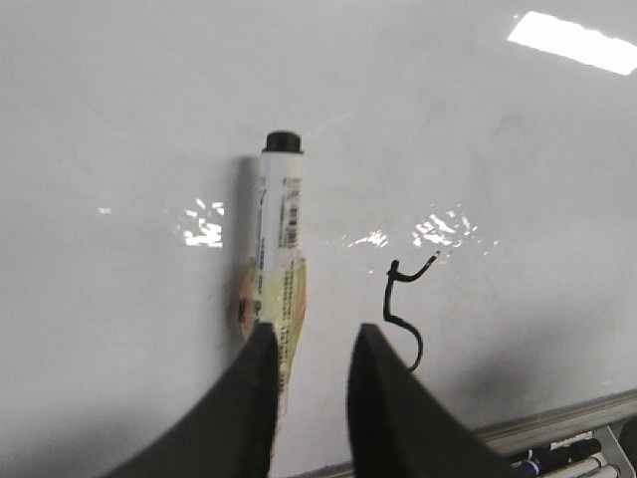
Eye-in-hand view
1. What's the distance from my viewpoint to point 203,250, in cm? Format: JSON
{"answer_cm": 18.1}
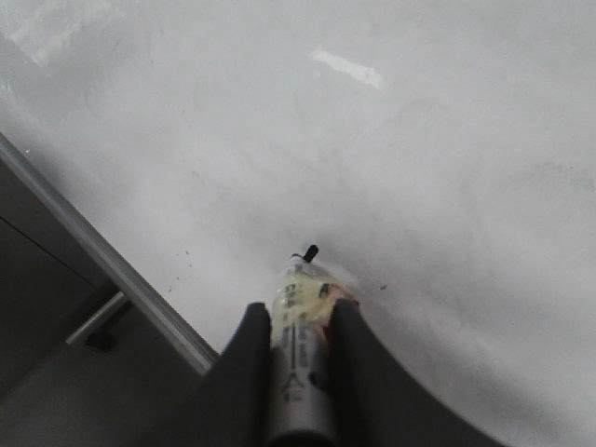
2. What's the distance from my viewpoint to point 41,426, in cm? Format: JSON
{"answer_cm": 119.9}
